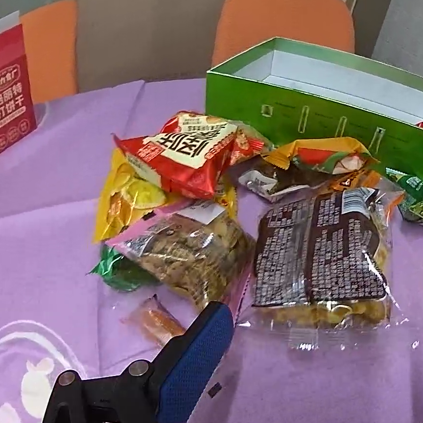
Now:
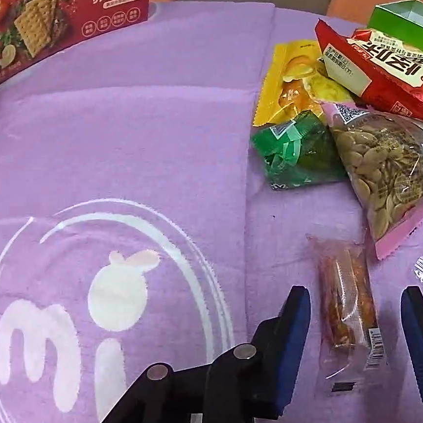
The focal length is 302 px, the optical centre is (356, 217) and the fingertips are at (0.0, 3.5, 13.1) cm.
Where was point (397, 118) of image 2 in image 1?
[180, 222]
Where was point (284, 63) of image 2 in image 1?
[115, 171]
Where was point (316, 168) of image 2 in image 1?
[137, 277]
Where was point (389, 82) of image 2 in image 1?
[174, 173]
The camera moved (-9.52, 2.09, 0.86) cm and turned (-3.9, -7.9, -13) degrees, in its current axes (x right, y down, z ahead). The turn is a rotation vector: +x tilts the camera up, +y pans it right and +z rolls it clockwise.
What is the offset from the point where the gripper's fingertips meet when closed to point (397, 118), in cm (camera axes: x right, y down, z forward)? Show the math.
Match in image 1: (180, 222)
Lens distortion: too large to triangulate
Depth ≈ 15.6 cm
Right of the camera ≈ 2.2 cm
Down from the camera ≈ -5.3 cm
Offset = (right, down, depth) - fingertips = (2.2, -5.3, 15.6) - (0.0, 3.5, 13.1) = (2.2, -8.8, 2.5) cm
Between the fingers? no
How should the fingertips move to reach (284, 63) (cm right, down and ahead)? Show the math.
Match in image 1: (115, 171)
Lens distortion: too large to triangulate
Depth ≈ 18.3 cm
Right of the camera ≈ -4.9 cm
Down from the camera ≈ -10.5 cm
Offset = (right, down, depth) - fingertips = (-4.9, -10.5, 18.3) - (0.0, 3.5, 13.1) = (-4.9, -14.0, 5.2) cm
Between the fingers? no
